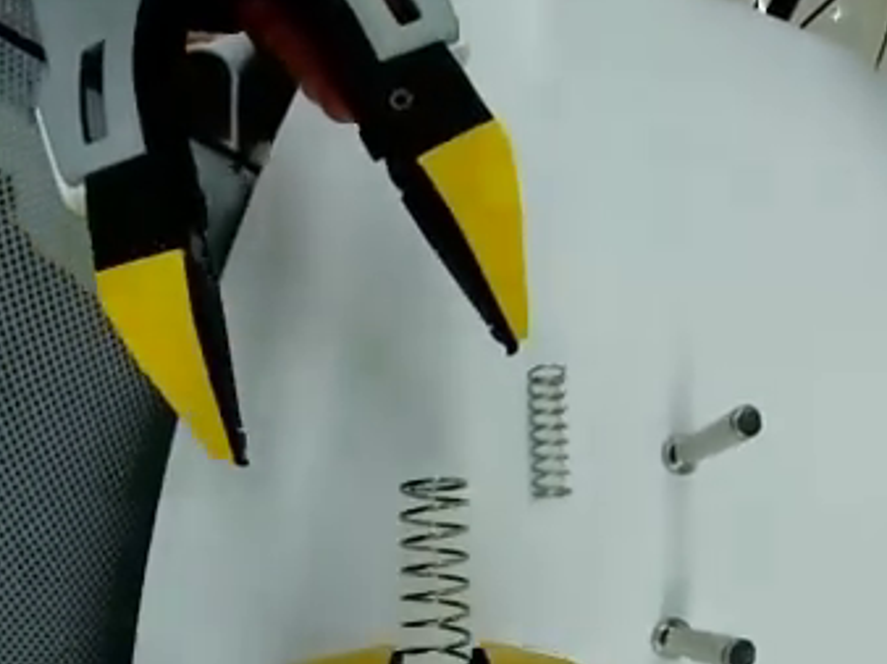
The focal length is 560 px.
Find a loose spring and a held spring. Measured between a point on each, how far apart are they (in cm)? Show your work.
Loose spring: at (547, 429), depth ≈ 22.1 cm
Held spring: at (434, 578), depth ≈ 20.6 cm
Gap across the image ≈ 7.3 cm
Depth gap = 22.1 − 20.6 = 1.5 cm
Straight-line distance = √(gap across the image² + depth gap²) = √(7.3² + 1.5²) = 7.5 cm
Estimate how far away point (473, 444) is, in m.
0.22
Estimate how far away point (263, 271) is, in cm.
24.7
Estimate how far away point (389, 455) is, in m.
0.22
